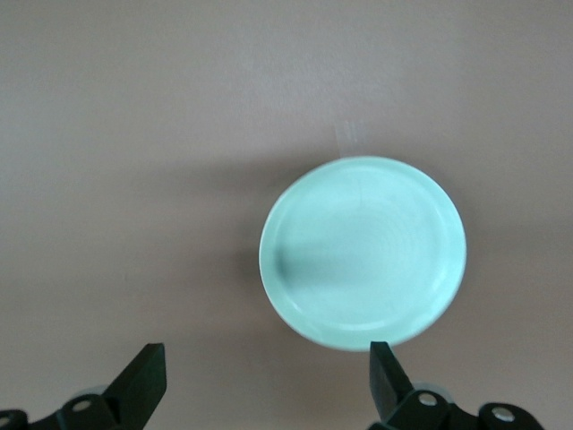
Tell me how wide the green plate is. 18.5 centimetres
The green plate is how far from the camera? 32.2 centimetres
